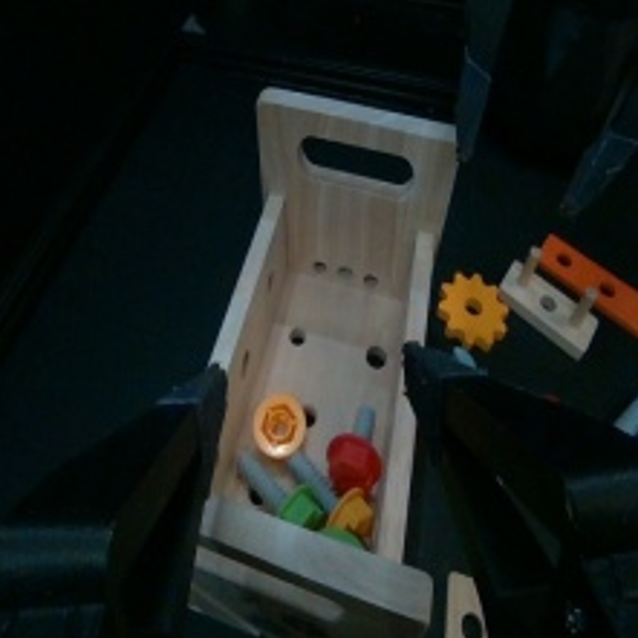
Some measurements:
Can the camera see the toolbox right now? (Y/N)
Y
